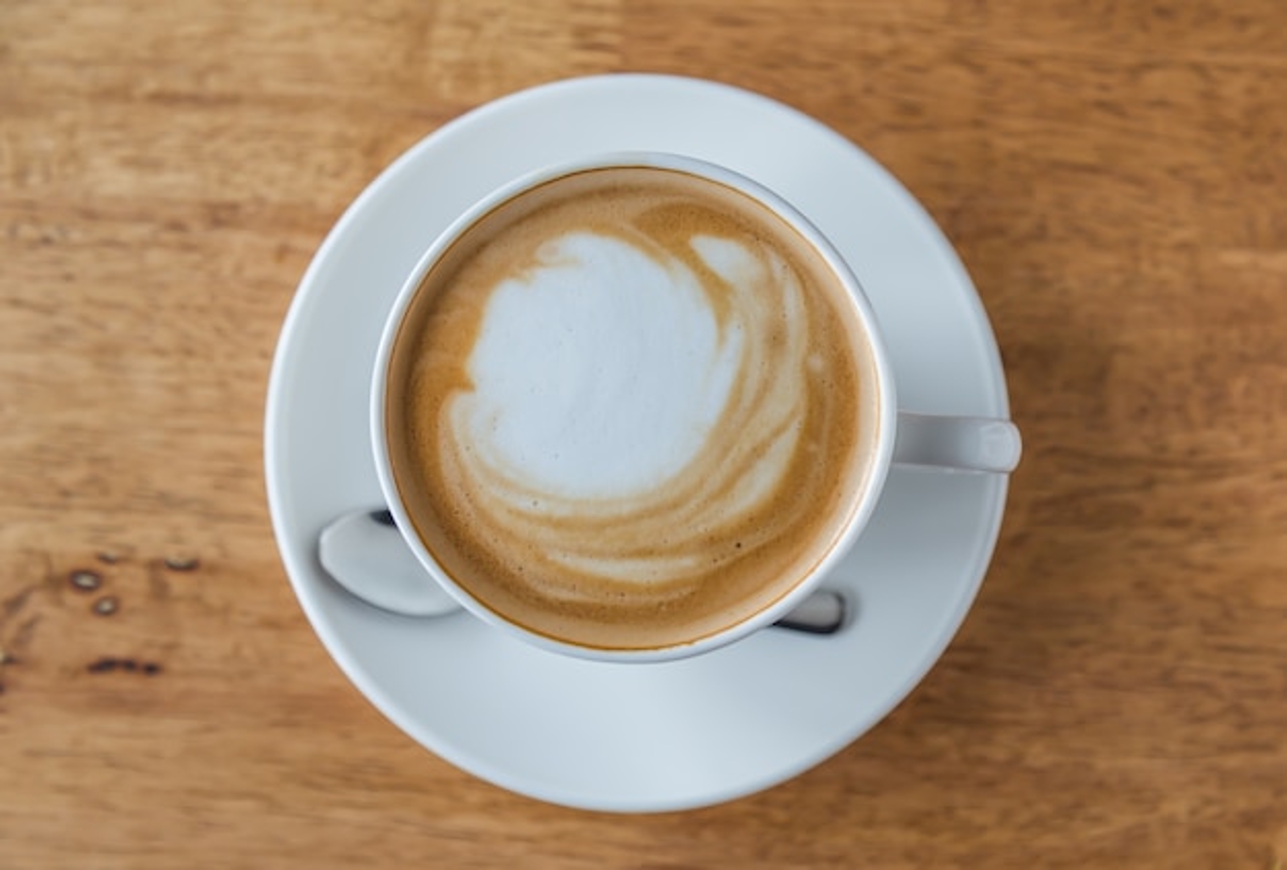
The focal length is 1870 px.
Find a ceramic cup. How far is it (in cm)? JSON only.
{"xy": [642, 412], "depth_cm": 33.6}
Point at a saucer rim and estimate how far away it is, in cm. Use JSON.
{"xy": [303, 562], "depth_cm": 35.5}
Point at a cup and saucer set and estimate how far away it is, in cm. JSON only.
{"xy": [704, 692], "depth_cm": 36.3}
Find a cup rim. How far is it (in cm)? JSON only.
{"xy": [786, 216], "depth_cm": 33.2}
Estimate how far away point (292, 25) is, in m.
0.395
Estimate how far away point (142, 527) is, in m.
0.392
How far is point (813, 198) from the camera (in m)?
0.361
